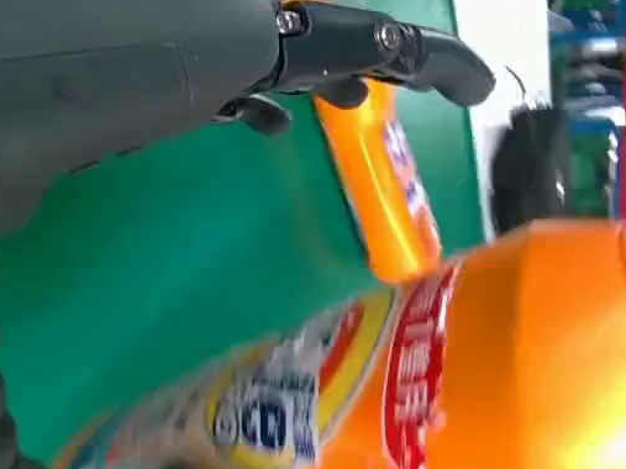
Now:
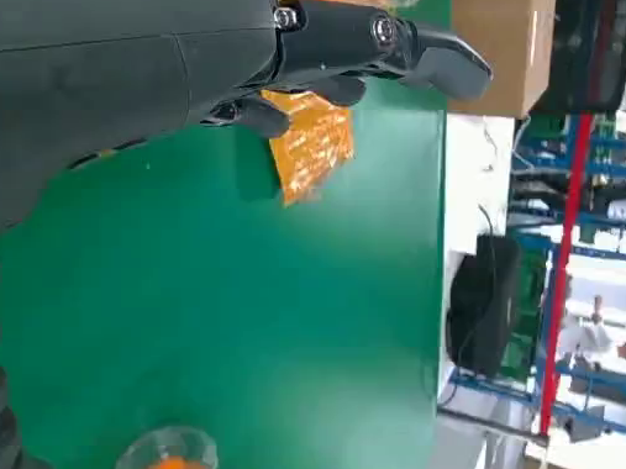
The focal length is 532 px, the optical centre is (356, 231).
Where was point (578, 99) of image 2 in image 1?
out of view
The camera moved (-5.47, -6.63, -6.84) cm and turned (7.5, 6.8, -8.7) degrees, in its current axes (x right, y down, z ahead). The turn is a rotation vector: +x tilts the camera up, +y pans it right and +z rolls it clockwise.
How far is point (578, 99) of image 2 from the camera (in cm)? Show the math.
Match in image 1: out of view, so can't triangulate
Depth ≈ 181.3 cm
